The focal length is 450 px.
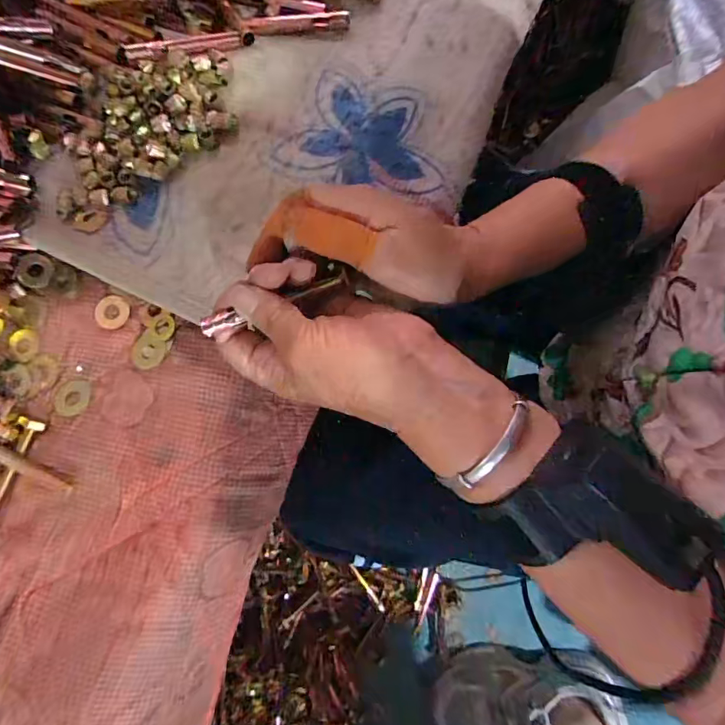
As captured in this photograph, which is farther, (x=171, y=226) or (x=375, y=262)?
(x=171, y=226)

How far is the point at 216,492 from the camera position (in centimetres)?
28.6

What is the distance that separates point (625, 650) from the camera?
0.221m

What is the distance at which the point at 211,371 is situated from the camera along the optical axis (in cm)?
29.0

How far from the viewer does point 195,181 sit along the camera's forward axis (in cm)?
30.7

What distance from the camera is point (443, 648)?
705mm

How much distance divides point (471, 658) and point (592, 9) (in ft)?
3.156

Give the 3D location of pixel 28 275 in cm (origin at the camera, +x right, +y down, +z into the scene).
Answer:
(-24.6, -6.5, 30.9)

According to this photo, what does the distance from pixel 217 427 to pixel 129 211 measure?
16.8 cm

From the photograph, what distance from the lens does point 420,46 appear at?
1.097ft

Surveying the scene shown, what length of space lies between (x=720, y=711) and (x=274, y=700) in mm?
606

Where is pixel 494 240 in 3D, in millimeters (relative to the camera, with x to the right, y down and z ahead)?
(73, -70, 256)

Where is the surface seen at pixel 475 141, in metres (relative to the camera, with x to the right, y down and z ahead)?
(0.084, -0.170, 0.342)

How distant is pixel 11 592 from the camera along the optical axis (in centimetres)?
27.3

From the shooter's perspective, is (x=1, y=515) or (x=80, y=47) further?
(x=80, y=47)

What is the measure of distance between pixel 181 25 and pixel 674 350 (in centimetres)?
42.1

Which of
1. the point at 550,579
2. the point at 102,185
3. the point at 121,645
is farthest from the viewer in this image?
the point at 102,185

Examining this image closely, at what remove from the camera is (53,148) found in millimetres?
308

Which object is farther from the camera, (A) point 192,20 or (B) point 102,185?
(A) point 192,20

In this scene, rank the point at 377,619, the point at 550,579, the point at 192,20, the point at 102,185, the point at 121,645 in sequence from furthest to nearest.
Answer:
the point at 377,619 → the point at 192,20 → the point at 102,185 → the point at 121,645 → the point at 550,579

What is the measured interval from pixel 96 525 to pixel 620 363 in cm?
36.1

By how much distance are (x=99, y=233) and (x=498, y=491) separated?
30.3 centimetres

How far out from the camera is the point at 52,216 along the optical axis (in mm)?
299
